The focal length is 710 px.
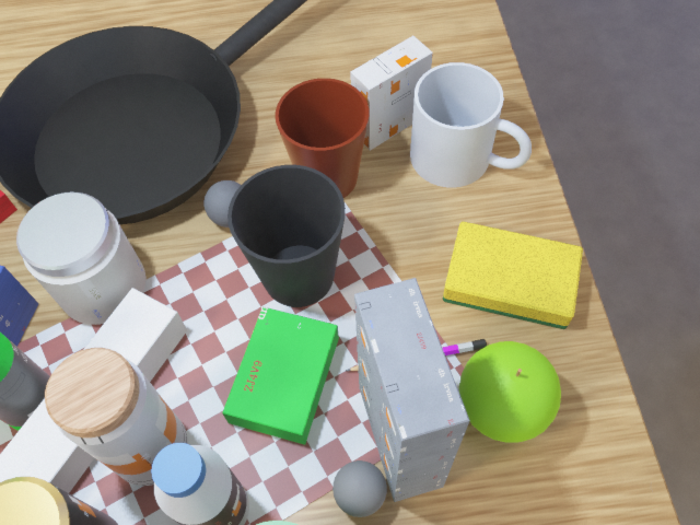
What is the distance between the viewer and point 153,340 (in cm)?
56.5

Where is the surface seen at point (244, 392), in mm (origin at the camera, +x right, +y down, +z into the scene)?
(-82, 101, 553)

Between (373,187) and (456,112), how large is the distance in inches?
4.41

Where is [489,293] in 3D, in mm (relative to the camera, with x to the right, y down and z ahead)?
(116, 26, 591)

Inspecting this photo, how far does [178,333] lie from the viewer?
0.597 m

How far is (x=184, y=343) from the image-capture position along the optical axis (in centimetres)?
60.5

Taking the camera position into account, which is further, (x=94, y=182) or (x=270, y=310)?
(x=94, y=182)

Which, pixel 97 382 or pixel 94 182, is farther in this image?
pixel 94 182

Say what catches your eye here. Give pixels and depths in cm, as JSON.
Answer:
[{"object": "jar", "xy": [80, 256], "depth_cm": 53.4}, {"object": "cup", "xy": [290, 230], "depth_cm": 62.6}, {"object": "mug", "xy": [459, 106], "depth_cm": 68.7}]

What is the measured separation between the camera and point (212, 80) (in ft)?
2.372

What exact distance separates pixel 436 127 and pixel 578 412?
263 millimetres

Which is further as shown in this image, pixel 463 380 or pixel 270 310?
pixel 270 310

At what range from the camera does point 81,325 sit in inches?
24.26

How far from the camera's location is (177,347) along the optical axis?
604mm

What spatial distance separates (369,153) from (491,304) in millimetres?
203

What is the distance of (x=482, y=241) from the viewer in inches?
24.25

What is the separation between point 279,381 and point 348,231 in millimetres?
166

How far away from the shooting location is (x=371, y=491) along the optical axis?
0.504 meters
